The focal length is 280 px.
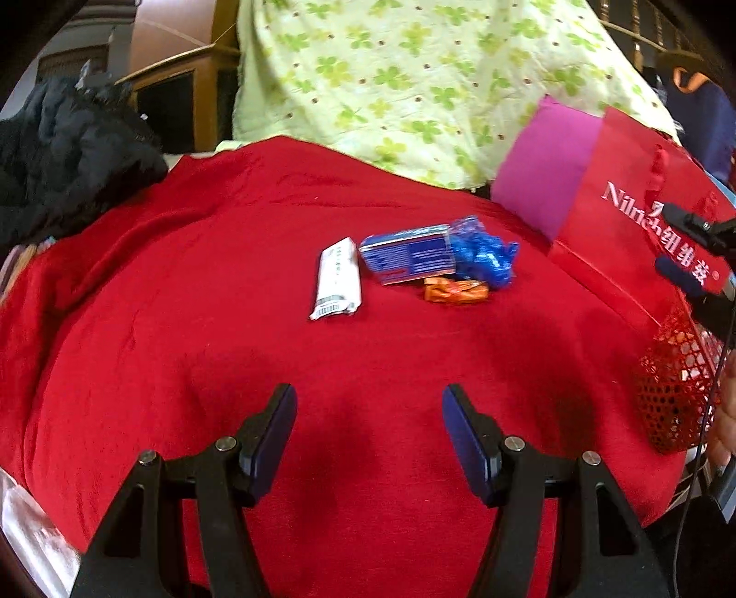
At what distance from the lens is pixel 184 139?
65.0cm

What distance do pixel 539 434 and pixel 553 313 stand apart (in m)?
0.197

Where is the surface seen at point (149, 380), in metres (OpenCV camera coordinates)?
(-0.195, 0.058, 0.193)

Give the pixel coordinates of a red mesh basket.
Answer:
[671, 386]

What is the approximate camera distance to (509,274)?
0.304 meters

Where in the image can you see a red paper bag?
(634,229)

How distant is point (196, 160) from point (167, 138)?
14.13 inches

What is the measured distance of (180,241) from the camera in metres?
0.365

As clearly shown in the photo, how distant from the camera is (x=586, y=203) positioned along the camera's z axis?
0.344 meters

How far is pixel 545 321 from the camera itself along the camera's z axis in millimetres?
311

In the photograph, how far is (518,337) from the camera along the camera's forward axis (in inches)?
11.15

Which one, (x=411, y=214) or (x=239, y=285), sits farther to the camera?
(x=411, y=214)

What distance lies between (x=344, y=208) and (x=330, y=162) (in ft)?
0.641

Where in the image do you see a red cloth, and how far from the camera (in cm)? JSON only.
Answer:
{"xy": [183, 349], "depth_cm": 22.6}

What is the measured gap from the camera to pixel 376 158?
0.736 metres

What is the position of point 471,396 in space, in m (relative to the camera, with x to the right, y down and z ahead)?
(0.090, 0.070, 0.226)

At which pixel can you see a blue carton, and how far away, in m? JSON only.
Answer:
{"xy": [407, 258], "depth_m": 0.294}

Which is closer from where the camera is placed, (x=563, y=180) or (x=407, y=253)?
(x=407, y=253)

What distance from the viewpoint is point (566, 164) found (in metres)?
0.414

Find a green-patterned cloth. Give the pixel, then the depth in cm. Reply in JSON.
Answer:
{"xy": [414, 77], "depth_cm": 68.6}

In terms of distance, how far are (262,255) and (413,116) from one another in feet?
2.483

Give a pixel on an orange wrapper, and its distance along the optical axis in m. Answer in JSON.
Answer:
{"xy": [455, 290], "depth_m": 0.299}

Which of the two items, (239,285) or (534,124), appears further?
(534,124)
